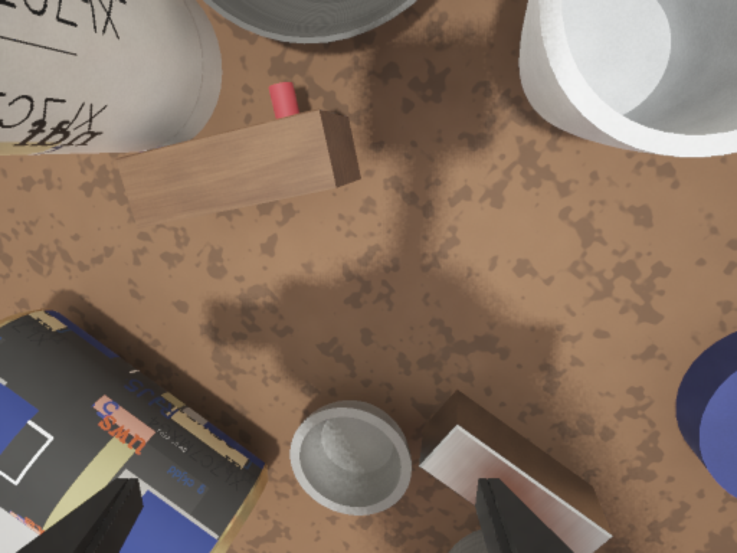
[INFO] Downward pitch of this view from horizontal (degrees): 72 deg
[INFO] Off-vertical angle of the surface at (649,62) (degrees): 90 deg
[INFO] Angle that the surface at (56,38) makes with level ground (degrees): 90 deg
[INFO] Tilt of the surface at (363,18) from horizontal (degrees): 59 deg
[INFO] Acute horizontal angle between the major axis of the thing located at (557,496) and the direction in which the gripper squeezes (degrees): 34 deg
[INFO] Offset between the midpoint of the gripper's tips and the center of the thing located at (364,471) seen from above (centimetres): 5.5 cm
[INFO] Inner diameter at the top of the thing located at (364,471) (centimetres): 4.2 cm
